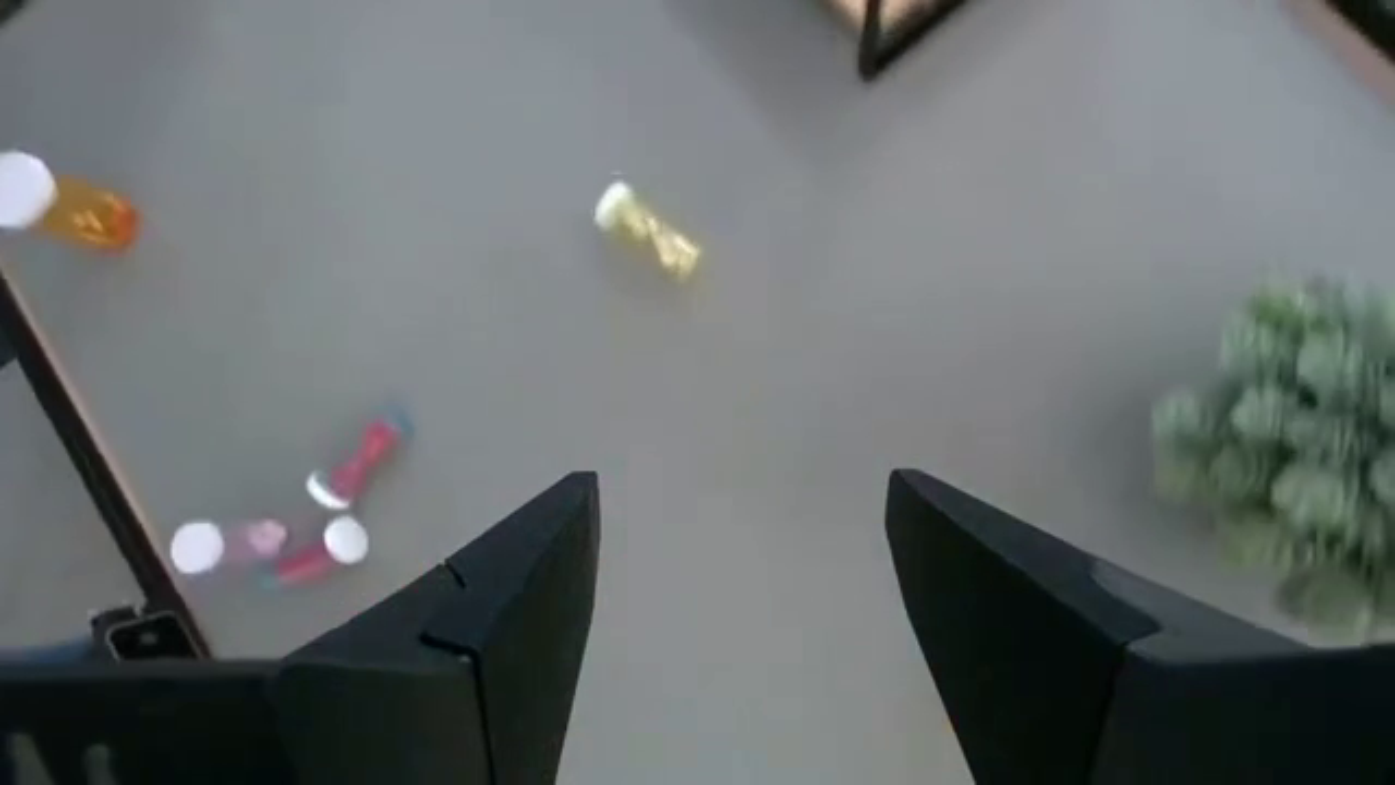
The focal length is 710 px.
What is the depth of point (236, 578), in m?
0.433
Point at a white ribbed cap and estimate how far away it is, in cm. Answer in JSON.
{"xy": [345, 535], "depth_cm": 40.8}
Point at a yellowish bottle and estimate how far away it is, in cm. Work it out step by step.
Pixel: (626, 219)
Opposite edges: (602, 196), (691, 273)
Span in pixels = √((691 - 602)² + (273 - 196)²) = 118 px
True span ≈ 6.5 cm
Depth = focal length × true span / span in pixels = 710 × 6.5 / 118 = 39.1 cm
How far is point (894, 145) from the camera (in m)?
0.392
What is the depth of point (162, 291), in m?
0.463
